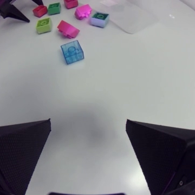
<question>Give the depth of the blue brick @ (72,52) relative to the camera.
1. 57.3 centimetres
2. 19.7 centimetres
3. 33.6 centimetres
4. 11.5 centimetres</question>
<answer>2</answer>
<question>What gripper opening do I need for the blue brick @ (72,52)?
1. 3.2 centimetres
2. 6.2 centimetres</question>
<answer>1</answer>
